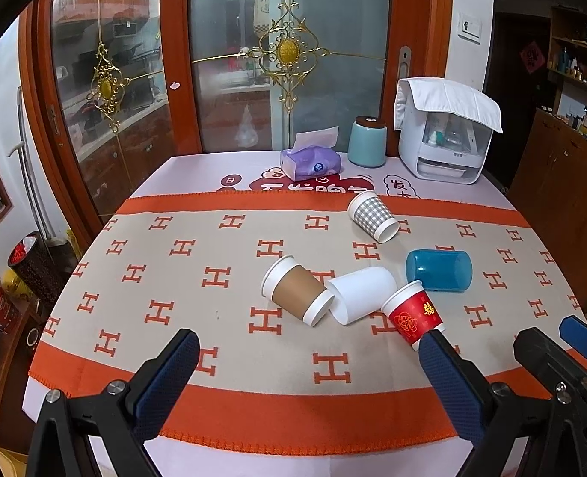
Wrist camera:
The offset in depth of the teal canister at x=367, y=141 relative to the plain white cup at x=362, y=294 is 345 mm.
In camera coordinates, the red cup at x=413, y=315 has a depth of 297 mm.
The brown paper cup at x=297, y=289 has a depth from the camera of 329 mm.
In this image, the depth of the cloth at x=458, y=101 is roughly 514 mm.
The camera is separated from the spot at x=169, y=433 by 226 mm.
